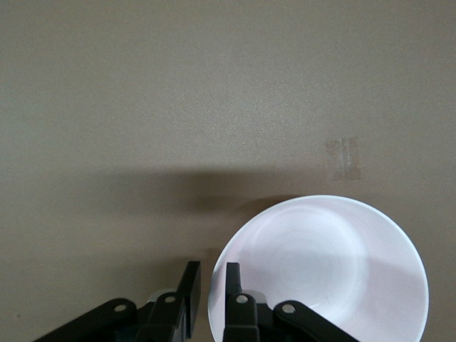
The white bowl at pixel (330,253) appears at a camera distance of 0.184 metres.
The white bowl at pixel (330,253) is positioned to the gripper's right.
